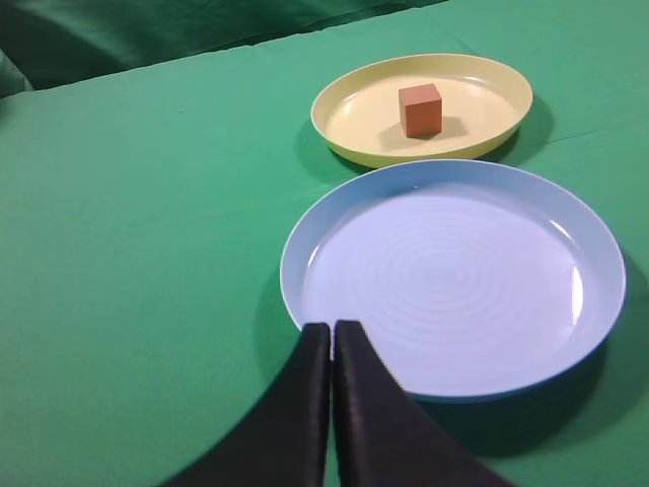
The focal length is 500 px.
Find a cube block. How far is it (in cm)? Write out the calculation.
Location: (420, 110)
Edge pixels: (418, 85), (424, 138)
Span in pixels = √((424 − 418)² + (138 − 85)²) = 53 px
Real span ≈ 4.8 cm
Distance = focal length × real span ÷ span in pixels = 500 × 4.8 ÷ 53 = 45.3 cm
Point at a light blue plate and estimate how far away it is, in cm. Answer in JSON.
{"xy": [568, 335], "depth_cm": 27.0}
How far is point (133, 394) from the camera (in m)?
0.29
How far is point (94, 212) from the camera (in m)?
0.44
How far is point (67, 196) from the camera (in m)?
0.47
